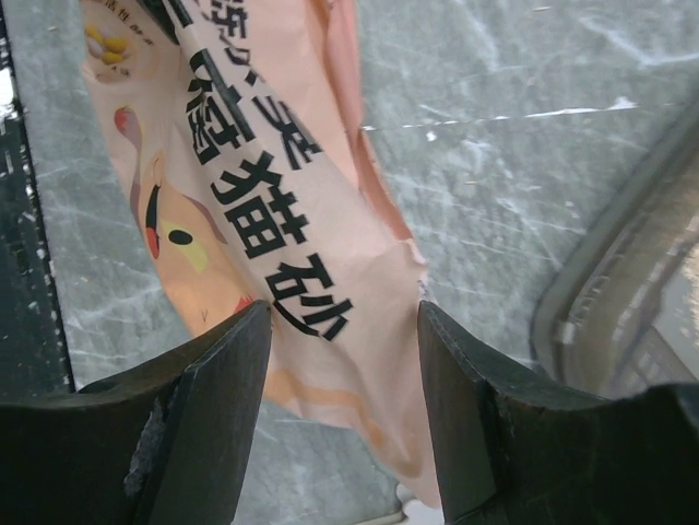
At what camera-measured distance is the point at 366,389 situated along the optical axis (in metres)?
0.15

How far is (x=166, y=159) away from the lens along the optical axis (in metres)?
0.16

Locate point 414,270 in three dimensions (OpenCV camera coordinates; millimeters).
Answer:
(19, 4, 144)

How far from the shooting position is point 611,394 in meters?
0.26

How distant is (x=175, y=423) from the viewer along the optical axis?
7.5 centimetres

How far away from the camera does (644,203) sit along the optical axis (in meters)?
0.27

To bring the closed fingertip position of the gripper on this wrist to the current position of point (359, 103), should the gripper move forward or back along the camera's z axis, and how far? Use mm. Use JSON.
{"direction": "forward", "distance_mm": 38}

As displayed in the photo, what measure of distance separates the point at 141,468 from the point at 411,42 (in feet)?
1.00

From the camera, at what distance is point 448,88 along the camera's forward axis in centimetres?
30.5

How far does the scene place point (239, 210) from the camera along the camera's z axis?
128mm

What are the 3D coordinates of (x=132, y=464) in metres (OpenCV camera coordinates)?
(-0.033, 0.030, 0.062)

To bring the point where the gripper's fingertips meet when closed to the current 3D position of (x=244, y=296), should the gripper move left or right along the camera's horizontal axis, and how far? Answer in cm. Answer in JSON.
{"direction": "left", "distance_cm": 3.9}

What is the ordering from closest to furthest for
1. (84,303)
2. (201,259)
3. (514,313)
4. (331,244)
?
(331,244)
(201,259)
(84,303)
(514,313)

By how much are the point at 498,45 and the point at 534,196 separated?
11.3 centimetres

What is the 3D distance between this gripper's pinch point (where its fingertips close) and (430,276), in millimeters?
172

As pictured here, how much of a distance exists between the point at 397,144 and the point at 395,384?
195 mm

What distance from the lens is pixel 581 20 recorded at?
323 mm

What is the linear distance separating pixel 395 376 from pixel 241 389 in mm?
57

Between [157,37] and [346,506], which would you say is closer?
[157,37]

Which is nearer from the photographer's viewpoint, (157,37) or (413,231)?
(157,37)

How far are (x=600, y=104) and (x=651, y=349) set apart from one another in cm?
18.8

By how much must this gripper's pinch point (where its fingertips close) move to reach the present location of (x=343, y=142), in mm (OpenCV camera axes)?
(-1, -68, 33)

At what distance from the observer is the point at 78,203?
0.26 m

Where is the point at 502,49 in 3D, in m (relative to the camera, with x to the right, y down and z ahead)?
(0.106, -0.153, 0.312)

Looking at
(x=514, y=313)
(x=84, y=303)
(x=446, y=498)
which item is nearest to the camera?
(x=446, y=498)

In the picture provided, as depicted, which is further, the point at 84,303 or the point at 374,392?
the point at 84,303

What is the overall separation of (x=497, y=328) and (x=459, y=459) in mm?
249
